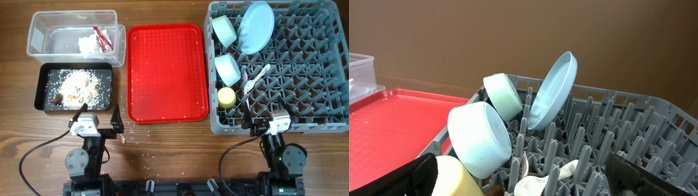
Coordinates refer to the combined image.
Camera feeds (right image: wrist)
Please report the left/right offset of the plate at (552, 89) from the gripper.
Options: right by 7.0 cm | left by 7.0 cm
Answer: right by 7.0 cm
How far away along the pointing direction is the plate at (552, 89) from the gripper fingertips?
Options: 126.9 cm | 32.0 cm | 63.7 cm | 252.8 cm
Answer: 32.0 cm
